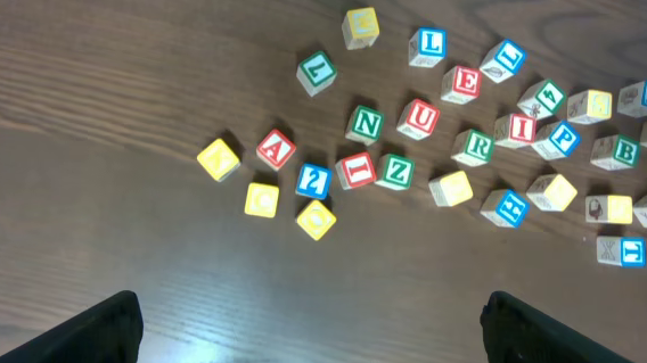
Query: Would you be wrong to say the wooden block @ [219, 159] is in neither the centre nor the right of the picture? Return JSON.
Result: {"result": "no"}
Query: Passing an item from the spot of the wooden cube @ [553, 192] to the spot of the wooden block @ [219, 159], which image direction does it move: left or right? Return JSON.
Result: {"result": "left"}
